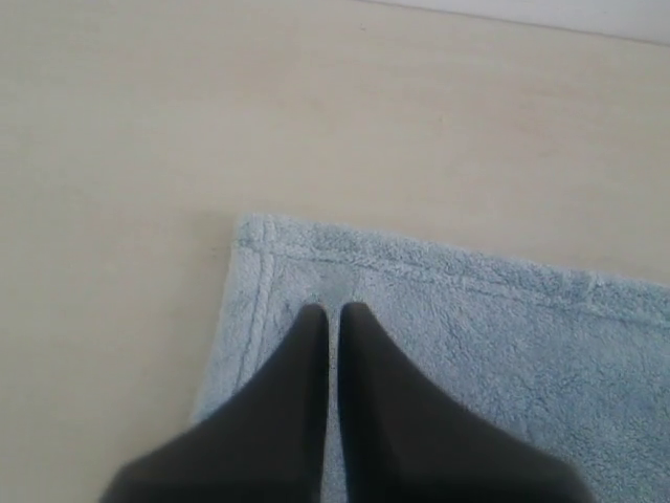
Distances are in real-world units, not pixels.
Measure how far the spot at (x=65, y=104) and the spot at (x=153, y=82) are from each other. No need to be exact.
2 in
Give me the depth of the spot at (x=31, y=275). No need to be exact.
10 in
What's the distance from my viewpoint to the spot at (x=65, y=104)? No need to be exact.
11 in
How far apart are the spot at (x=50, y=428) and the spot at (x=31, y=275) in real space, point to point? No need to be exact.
3 in
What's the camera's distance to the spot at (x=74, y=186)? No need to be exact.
11 in
